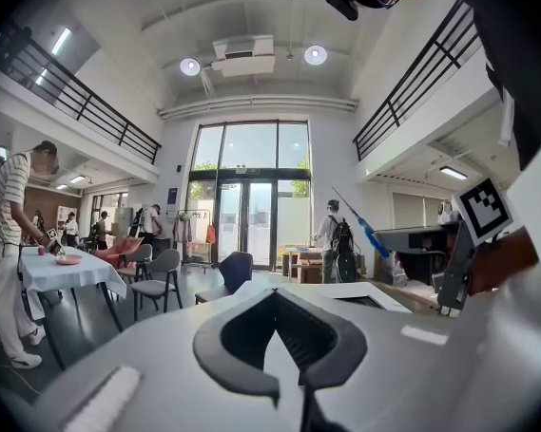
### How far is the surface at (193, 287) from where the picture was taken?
Approx. 2301 mm

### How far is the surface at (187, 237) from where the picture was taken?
Approx. 3558 mm

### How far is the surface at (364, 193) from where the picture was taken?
Approx. 3439 mm

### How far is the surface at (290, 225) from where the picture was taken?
Approx. 3686 mm

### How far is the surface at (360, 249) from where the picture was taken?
Approx. 3258 mm

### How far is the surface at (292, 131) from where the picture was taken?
Approx. 4019 mm

